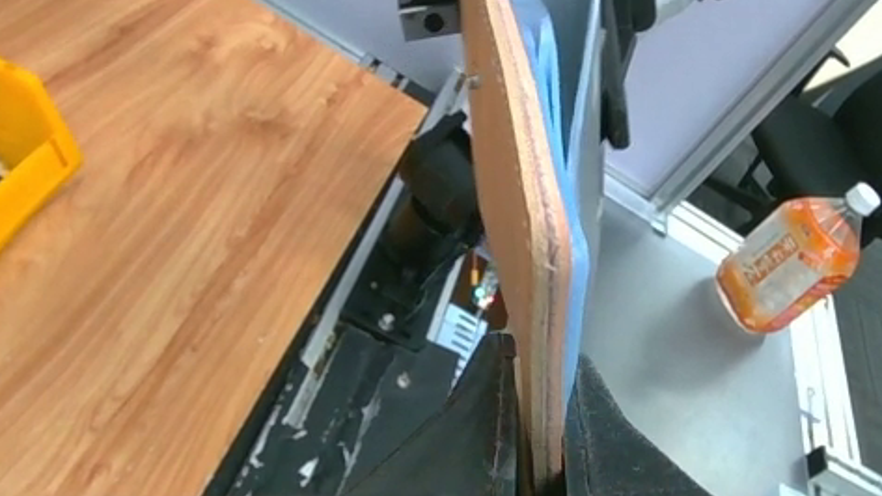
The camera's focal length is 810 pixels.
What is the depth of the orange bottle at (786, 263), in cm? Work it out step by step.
Physical size ~ 20.0 cm
Edge pixels: (728, 307), (877, 195)
Size in the image = sqrt((877 - 728)**2 + (307 - 195)**2) = 186 px
Distance from the camera = focal length * physical size / size in the image = 810 * 20.0 / 186 = 87.1 cm
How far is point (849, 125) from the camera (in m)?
2.615
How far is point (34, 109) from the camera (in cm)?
51.5
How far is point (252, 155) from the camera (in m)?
0.680
